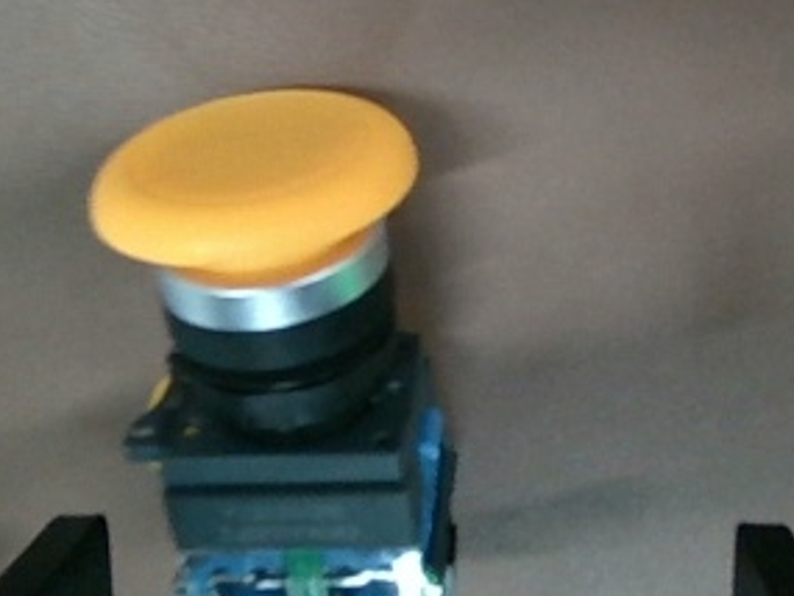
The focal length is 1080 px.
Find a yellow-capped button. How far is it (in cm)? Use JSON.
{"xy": [254, 187], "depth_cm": 12.2}
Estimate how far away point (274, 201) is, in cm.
12.1
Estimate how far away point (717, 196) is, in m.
0.15
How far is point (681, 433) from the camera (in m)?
0.16
